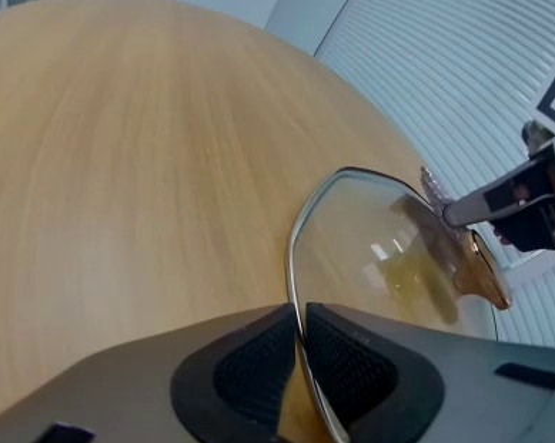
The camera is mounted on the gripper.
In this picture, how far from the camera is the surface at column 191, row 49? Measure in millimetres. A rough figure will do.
246
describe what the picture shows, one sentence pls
A gripper with black finger pads holds the metal rim of a clear glass lid beside a light wood tabletop, with another gripper near the lid's brown knob and a white ridged surface behind.
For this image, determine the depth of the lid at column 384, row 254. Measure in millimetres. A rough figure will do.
178
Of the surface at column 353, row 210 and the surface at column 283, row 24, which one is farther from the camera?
surface at column 283, row 24
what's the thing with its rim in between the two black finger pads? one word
Lid
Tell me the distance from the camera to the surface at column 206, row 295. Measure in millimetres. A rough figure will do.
113
